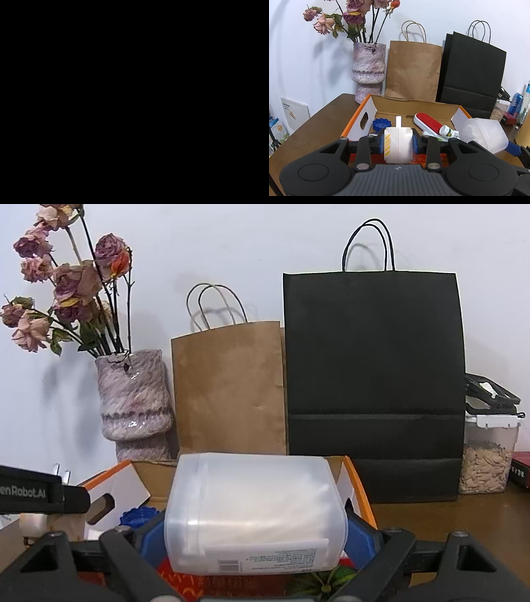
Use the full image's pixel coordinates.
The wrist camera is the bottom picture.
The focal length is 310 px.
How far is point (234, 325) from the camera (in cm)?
46.3
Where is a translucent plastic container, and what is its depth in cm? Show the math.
Position in the image: (257, 510)
Endpoints: (165, 514), (346, 512)
Apparent size = √((346 − 165)² + (514 − 512)²) = 181 px
Physical size ≈ 7.5 cm
Distance from the camera = focal length × physical size / apparent size = 310 × 7.5 / 181 = 12.8 cm
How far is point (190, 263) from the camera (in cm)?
50.5
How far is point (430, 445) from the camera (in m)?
0.376
